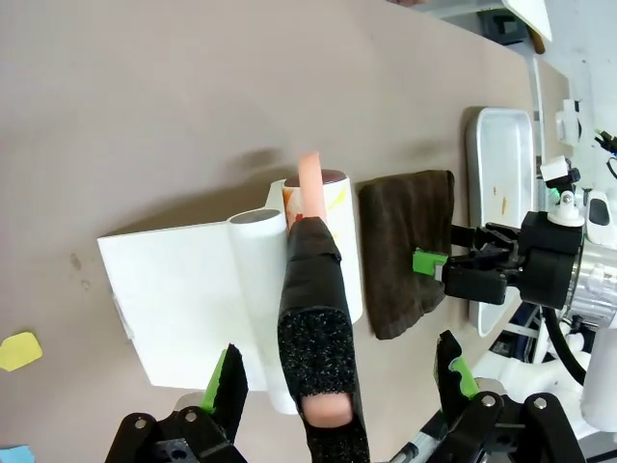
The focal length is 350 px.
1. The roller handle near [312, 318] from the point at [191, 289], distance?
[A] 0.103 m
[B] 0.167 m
[A]
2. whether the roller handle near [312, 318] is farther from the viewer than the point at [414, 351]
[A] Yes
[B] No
[B]
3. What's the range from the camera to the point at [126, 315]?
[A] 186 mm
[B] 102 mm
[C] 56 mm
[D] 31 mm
[A]
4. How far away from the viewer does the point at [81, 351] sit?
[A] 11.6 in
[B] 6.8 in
[B]
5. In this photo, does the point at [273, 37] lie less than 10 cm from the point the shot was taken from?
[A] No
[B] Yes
[A]
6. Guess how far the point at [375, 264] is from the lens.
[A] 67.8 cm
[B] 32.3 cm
[B]
